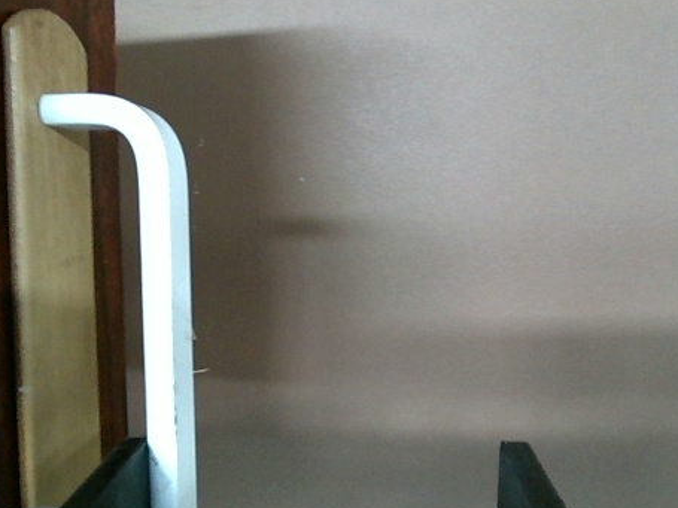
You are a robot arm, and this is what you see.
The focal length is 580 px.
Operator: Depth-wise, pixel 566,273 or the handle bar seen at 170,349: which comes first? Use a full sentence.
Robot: Depth-wise, of pixel 566,273 and the handle bar seen at 170,349, the nearer is the handle bar seen at 170,349.
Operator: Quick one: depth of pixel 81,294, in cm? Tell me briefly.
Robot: The camera is separated from pixel 81,294 by 16.1 cm.
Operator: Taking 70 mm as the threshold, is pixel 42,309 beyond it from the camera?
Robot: Yep
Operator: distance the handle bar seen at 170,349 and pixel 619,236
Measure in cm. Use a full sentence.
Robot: The vector from the handle bar seen at 170,349 to pixel 619,236 has a length of 20.4 cm.
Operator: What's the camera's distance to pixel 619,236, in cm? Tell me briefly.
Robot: Pixel 619,236 has a depth from the camera of 25.2 cm.
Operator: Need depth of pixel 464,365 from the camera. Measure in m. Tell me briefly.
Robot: The depth of pixel 464,365 is 0.272 m.
